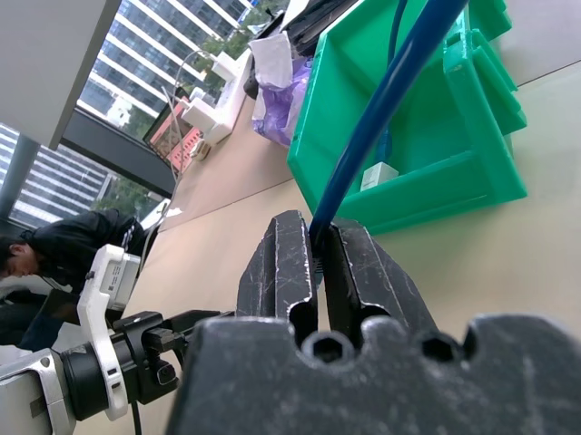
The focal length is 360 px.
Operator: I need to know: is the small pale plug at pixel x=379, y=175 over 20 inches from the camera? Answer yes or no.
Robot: no
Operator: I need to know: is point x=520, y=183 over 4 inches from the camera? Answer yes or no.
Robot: yes
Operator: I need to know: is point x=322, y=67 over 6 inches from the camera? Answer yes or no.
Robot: yes
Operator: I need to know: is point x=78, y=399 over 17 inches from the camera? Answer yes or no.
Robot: no
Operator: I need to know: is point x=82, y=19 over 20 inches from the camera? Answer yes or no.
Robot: yes
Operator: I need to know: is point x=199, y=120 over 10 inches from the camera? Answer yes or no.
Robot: yes
